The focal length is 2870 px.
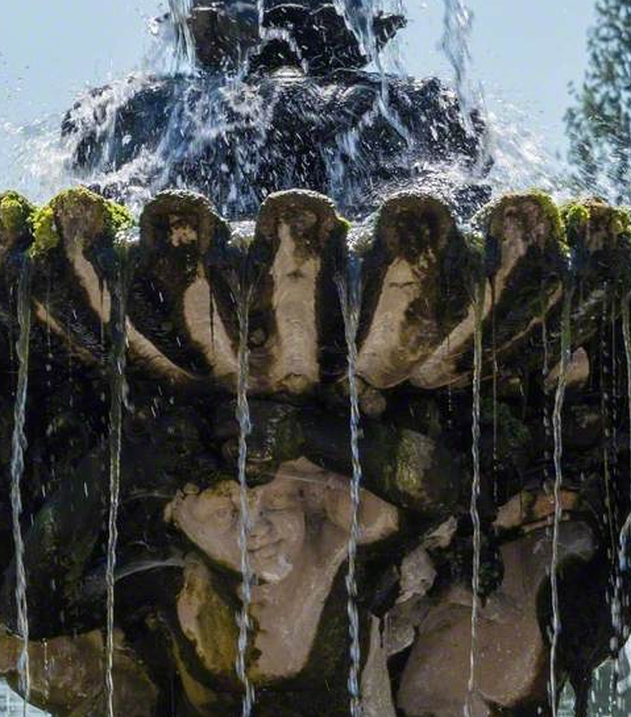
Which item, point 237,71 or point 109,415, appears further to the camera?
point 237,71

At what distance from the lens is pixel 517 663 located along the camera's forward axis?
23.5 ft

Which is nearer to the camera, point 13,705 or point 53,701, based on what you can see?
point 53,701

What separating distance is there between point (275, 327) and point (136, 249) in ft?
1.22

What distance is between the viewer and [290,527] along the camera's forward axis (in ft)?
22.3

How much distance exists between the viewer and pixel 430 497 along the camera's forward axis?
6770 mm

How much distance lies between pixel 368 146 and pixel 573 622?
53.8 inches

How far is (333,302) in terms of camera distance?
628 cm

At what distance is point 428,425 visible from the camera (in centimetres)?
682

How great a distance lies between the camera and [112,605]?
6.85 m

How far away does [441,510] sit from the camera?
268 inches

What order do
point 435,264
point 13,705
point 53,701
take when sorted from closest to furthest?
point 435,264
point 53,701
point 13,705

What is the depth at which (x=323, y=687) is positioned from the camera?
6.89m

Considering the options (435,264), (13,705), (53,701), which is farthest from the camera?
(13,705)

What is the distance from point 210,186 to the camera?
749 centimetres

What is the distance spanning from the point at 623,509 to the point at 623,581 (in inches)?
7.6

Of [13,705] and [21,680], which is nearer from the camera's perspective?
[21,680]

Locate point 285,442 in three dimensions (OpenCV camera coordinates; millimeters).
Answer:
(-70, 193, 6632)

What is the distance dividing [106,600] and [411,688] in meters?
0.85

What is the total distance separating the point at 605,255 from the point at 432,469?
30.2 inches

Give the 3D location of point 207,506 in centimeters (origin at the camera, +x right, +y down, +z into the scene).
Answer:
(-26, 35, 678)

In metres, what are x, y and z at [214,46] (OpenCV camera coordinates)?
(-0.28, -0.88, 8.07)

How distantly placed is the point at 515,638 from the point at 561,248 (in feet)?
4.40
